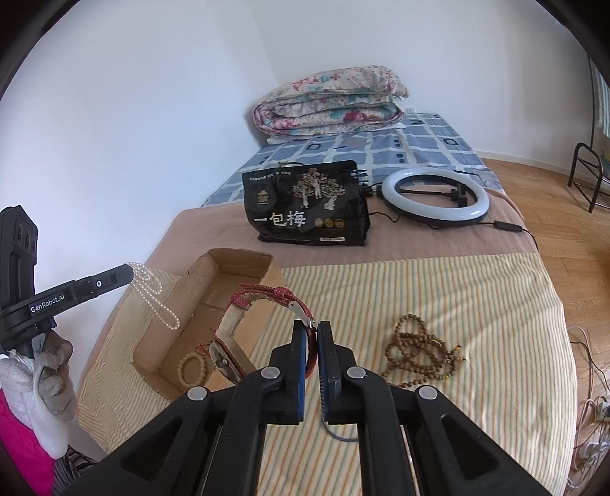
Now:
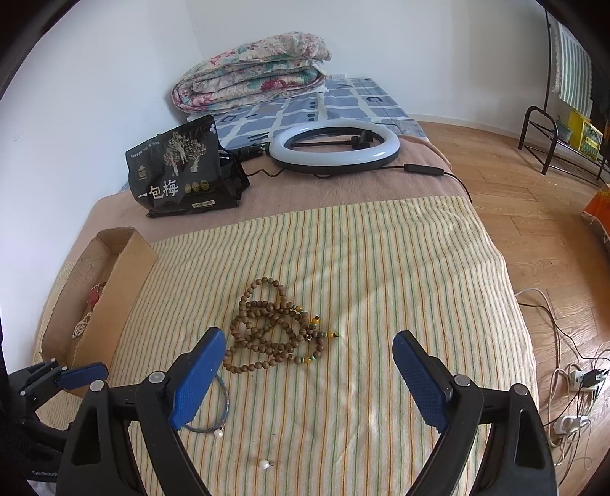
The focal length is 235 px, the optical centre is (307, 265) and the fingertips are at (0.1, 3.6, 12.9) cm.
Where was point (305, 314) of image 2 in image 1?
[444, 343]
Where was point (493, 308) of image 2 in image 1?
[554, 341]
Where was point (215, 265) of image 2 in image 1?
[359, 299]
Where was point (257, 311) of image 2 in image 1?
[410, 341]
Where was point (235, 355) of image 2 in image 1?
[389, 375]
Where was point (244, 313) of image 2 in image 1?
[399, 342]
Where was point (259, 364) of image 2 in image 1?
[417, 381]
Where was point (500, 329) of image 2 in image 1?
[558, 356]
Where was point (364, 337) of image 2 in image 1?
[480, 360]
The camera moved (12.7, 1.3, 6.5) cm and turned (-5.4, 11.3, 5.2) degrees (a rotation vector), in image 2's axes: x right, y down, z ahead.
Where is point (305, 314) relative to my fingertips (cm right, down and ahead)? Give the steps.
In image 1: (444, 343)
Lens distortion: too large to triangulate
Estimated depth ≈ 21.5 cm
Right of the camera = (x - centre x) * depth / focal length = (305 - 307) * 21.5 / 235 = -0.2 cm
Down from the camera = (y - centre y) * depth / focal length = (314 - 265) * 21.5 / 235 = 4.5 cm
Offset = (right, down, depth) - fingertips = (-0.2, 4.5, 21.5) - (0.1, 3.6, 12.9) = (-0.3, 0.9, 8.6) cm
Between the fingers? no
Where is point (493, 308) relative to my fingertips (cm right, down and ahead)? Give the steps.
In image 1: (554, 341)
Lens distortion: too large to triangulate
Estimated depth ≈ 18.8 cm
Right of the camera ≈ 19.7 cm
Down from the camera ≈ 4.5 cm
Offset = (right, down, depth) - fingertips = (19.7, 4.5, 18.8) - (0.1, 3.6, 12.9) = (19.6, 0.9, 5.9) cm
Between the fingers? no
